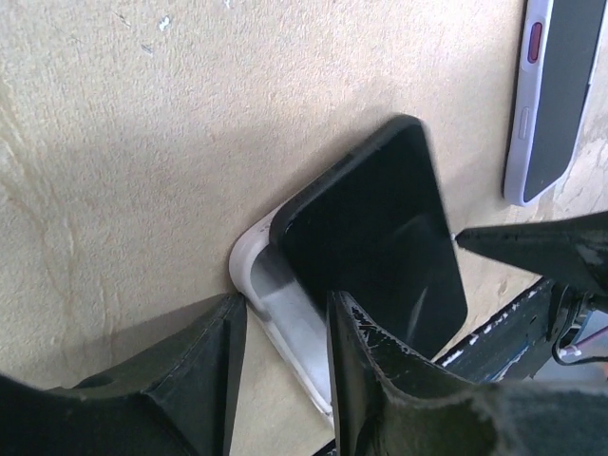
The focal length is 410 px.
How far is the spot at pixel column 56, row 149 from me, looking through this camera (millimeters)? ~100 millimeters.
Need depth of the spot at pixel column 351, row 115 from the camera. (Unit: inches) ~6.1 inches.
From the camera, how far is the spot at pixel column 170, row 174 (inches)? ~4.7 inches.
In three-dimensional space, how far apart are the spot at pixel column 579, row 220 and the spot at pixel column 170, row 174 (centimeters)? ~14.9 centimeters.
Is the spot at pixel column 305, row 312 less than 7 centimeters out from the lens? No.
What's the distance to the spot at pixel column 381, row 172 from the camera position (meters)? ~0.150 meters.
